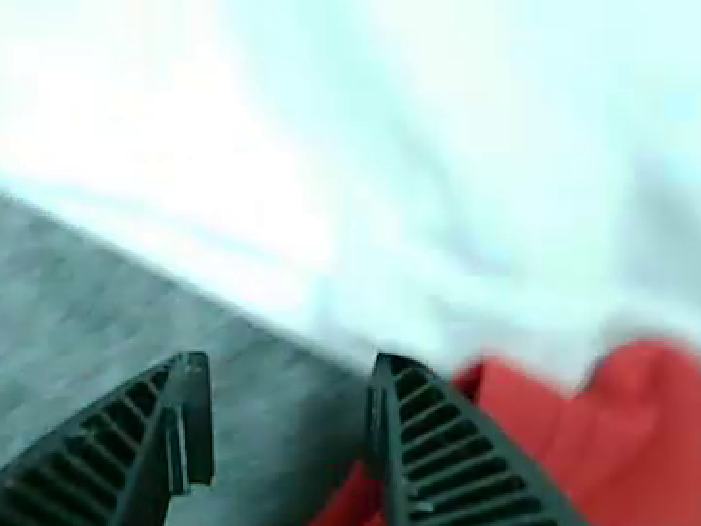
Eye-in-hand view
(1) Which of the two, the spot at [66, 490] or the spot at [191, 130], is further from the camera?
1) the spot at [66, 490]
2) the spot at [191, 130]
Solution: 2)
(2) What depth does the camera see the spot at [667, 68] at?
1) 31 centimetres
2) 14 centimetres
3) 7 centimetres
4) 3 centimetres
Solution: 2)
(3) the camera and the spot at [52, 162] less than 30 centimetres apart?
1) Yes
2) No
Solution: 1)
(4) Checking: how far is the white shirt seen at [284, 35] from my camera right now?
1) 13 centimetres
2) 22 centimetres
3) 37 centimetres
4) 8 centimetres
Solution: 1)
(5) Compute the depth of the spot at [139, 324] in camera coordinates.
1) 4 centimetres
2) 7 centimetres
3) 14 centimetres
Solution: 3)
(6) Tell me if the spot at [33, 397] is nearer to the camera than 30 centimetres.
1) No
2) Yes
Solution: 2)
